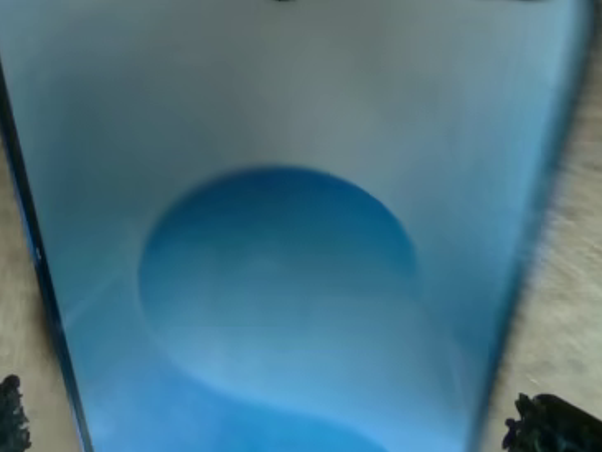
**Question:** The spot at (553, 50): more than 9 cm from the lens or not? Reply YES or NO.
**Answer:** NO

**Question:** Estimate the distance between the camera and the spot at (281, 362). (Unit: cm)
**Answer:** 9 cm

**Question:** Between the spot at (403, 183) and the spot at (518, 353), what's closest to the camera?
**Answer:** The spot at (403, 183)

**Question:** Give me the depth of the spot at (398, 235). (Unit: cm)
**Answer:** 8 cm

**Question:** How far is the spot at (134, 172) from where the picture was taken? (Unit: cm)
**Answer:** 8 cm

**Question:** What's the range from the camera to the spot at (322, 381)? (Unit: cm)
**Answer:** 9 cm

